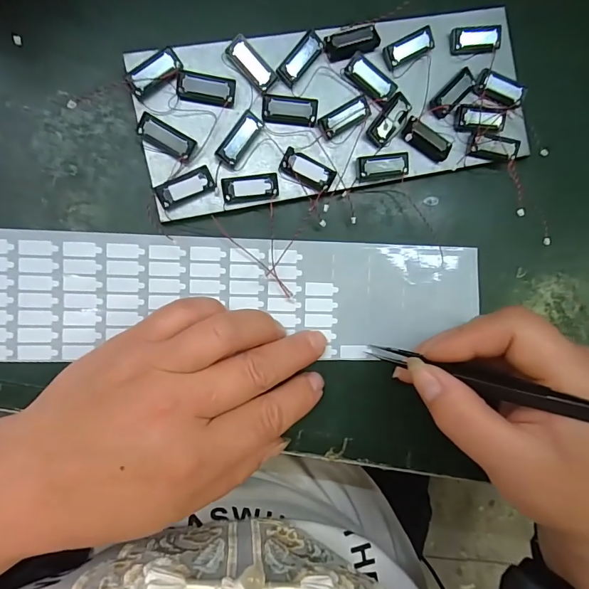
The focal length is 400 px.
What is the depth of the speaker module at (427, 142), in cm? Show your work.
Opposite edges: (405, 125), (448, 156)
Actual span: about 2.7 cm
Span in the image = sqrt((448 - 405)^2 + (156 - 125)^2) = 53 px
Depth = focal length * actual span / span in the image = 400 * 2.7 / 53 = 20.4 cm
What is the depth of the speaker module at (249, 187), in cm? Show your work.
Opposite edges: (222, 191), (278, 185)
Actual span: about 2.7 cm
Span in the image = sqrt((278 - 222)^2 + (191 - 185)^2) = 56 px
Depth = focal length * actual span / span in the image = 400 * 2.7 / 56 = 19.3 cm
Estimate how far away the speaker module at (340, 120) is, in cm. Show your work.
Opposite edges: (320, 130), (368, 104)
Actual span: about 2.7 cm
Span in the image = sqrt((368 - 320)^2 + (130 - 104)^2) = 55 px
Depth = focal length * actual span / span in the image = 400 * 2.7 / 55 = 19.6 cm
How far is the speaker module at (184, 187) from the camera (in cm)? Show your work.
Opposite edges: (158, 199), (211, 176)
Actual span: about 2.8 cm
Span in the image = sqrt((211 - 158)^2 + (199 - 176)^2) = 58 px
Depth = focal length * actual span / span in the image = 400 * 2.8 / 58 = 19.3 cm
